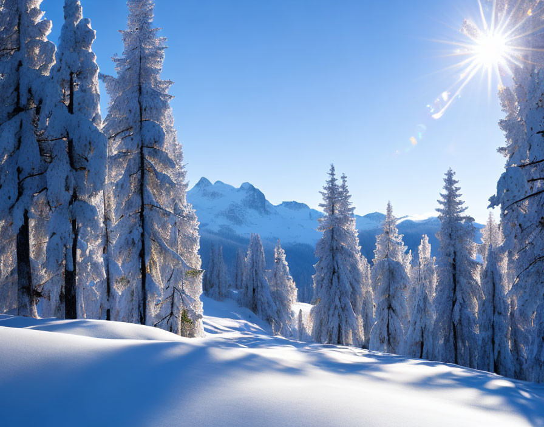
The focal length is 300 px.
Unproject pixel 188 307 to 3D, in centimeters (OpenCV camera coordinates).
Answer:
(-419, 470, 1483)

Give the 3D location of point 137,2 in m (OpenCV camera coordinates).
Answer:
(-5.84, -9.17, 12.85)

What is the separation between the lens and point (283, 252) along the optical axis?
4553cm

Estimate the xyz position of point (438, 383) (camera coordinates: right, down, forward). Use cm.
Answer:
(318, 325, 567)

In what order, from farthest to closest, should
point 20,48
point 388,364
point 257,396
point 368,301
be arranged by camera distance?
point 368,301 → point 20,48 → point 388,364 → point 257,396

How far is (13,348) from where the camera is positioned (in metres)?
3.47

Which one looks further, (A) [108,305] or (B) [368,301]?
(B) [368,301]

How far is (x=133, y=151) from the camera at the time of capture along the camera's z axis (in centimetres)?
1259

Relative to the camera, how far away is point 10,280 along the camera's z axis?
12.2 meters

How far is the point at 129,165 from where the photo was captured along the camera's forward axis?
1254 cm

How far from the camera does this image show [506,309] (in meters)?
17.0

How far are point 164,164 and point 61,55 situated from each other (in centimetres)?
506

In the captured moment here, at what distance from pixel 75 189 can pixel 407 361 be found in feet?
41.6

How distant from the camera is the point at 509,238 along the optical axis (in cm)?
1094

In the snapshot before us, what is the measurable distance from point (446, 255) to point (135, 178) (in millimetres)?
18421

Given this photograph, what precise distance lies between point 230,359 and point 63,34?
496 inches

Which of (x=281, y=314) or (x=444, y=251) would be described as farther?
(x=281, y=314)

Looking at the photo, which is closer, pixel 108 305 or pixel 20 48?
pixel 20 48

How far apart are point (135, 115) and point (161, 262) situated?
6446mm

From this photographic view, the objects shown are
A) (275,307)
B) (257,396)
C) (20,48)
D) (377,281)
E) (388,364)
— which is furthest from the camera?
(275,307)

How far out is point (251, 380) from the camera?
12.4 ft

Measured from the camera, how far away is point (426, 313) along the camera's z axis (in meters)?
21.2

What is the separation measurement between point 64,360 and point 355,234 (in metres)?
27.8
